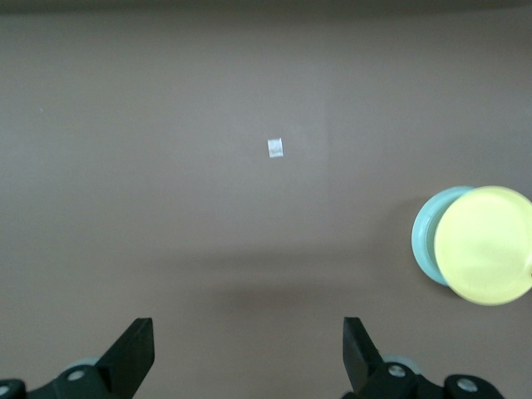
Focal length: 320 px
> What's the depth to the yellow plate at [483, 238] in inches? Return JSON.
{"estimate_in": 18.5}
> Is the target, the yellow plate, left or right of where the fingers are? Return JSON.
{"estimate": "right"}
